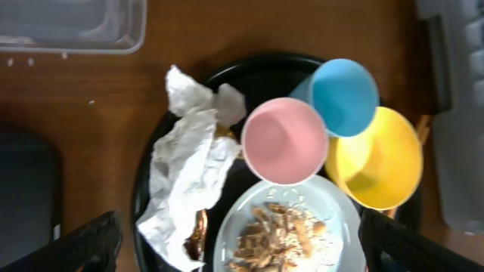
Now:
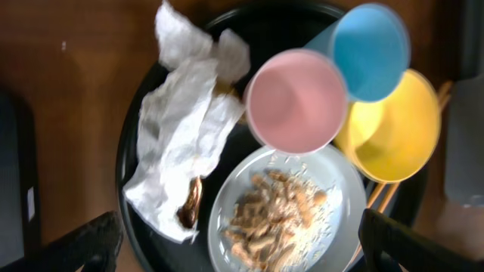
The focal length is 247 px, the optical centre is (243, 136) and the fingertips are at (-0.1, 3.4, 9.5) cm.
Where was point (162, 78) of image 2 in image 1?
[171, 124]
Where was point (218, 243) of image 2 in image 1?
out of view
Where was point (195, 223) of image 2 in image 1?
[201, 255]
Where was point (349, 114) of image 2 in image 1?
[334, 148]
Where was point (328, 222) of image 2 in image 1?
[329, 253]
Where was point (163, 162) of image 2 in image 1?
[172, 197]
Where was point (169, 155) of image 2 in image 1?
[177, 191]
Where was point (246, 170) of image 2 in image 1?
[247, 203]
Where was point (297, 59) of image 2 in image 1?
[283, 104]
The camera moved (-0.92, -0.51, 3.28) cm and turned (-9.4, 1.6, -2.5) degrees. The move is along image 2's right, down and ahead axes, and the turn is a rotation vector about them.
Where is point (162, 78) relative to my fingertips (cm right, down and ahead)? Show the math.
Same point in image 1: (171, 124)
Lens distortion: small
With the camera's turn undone = (171, 124) rotated by (9.4, -1.6, 2.5) degrees = (163, 79)
Parallax in x = 163 - 162 = 1 px, too small to triangulate
Depth by eye ≈ 21.9 cm
Right of the camera = (x - centre x) · depth / focal length = (162 - 243) · 21.9 / 247 = -7.2 cm
Down from the camera = (y - centre y) · depth / focal length = (78 - 136) · 21.9 / 247 = -5.1 cm
Offset = (right, down, depth) - fingertips = (-7.2, -5.1, 21.9) - (-0.1, 3.4, 9.5) = (-7.1, -8.5, 12.4) cm
Would the fingertips close on that exact spot? no
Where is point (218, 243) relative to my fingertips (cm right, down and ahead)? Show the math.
Same point in image 1: out of view, so can't triangulate
Depth by eye ≈ 25.0 cm
Right of the camera = (x - centre x) · depth / focal length = (218 - 243) · 25.0 / 247 = -2.5 cm
Down from the camera = (y - centre y) · depth / focal length = (243 - 136) · 25.0 / 247 = 10.8 cm
Offset = (right, down, depth) - fingertips = (-2.5, 10.8, 25.0) - (-0.1, 3.4, 9.5) = (-2.4, 7.4, 15.5) cm
Would the fingertips close on that exact spot? no
